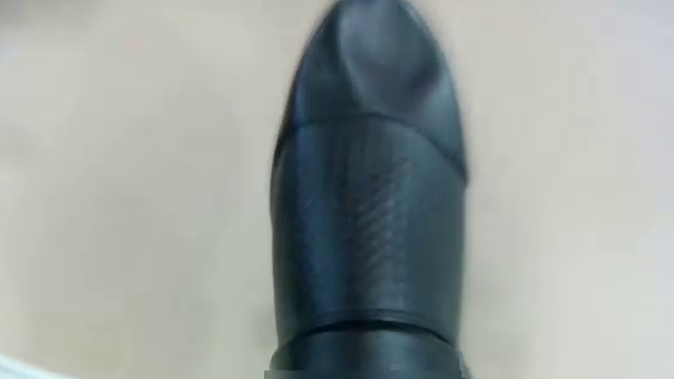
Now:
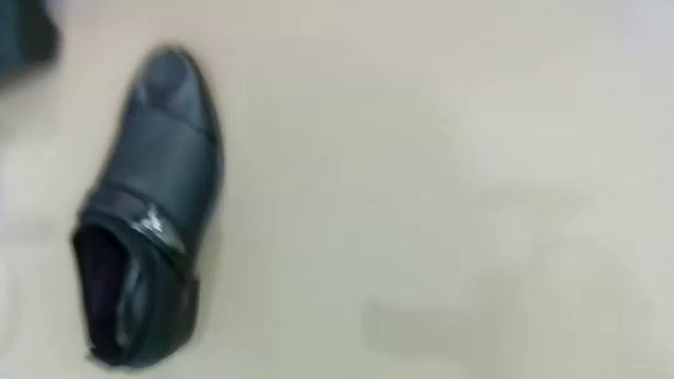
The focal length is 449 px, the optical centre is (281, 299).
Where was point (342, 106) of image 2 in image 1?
hidden
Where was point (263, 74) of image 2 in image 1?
hidden
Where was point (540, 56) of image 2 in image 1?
[621, 168]
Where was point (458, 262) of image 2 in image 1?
[498, 328]
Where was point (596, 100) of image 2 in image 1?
[644, 223]
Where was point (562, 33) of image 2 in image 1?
[642, 156]
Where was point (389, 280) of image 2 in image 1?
hidden
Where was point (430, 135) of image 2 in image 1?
[517, 203]
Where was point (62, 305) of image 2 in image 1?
[10, 250]
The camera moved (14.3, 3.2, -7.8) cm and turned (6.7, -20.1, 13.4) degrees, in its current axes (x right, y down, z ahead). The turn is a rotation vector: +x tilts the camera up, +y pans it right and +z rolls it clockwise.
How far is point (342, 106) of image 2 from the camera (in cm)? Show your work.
Same point in image 1: hidden, so can't triangulate
Estimated depth ≈ 33.1 cm
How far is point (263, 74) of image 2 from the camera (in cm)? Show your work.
Same point in image 1: hidden, so can't triangulate
Estimated depth ≈ 34.5 cm
